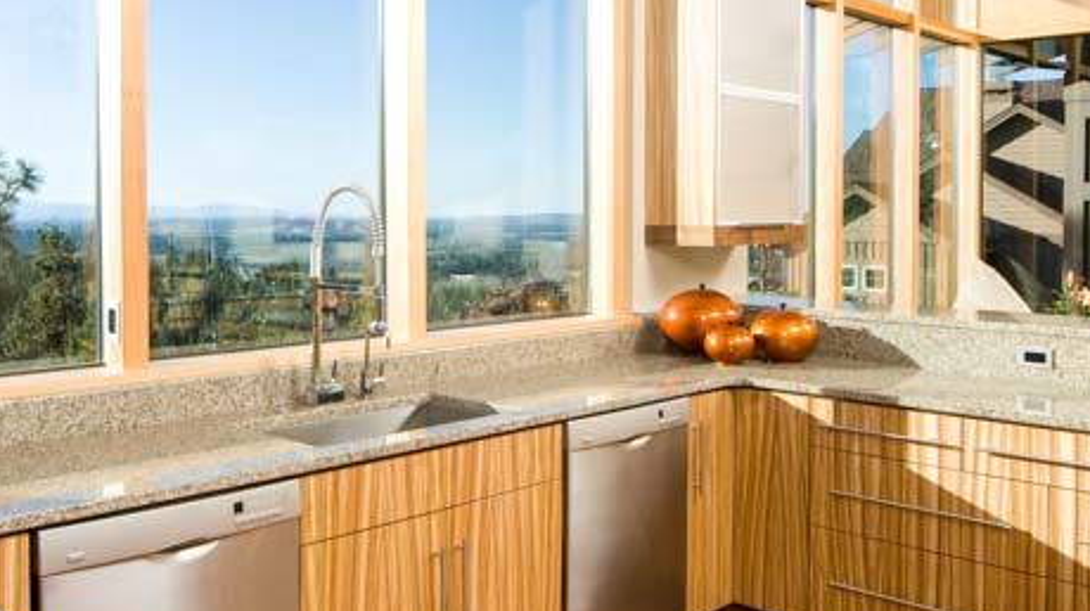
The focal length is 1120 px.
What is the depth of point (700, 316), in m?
3.971
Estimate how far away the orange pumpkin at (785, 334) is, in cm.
384.6
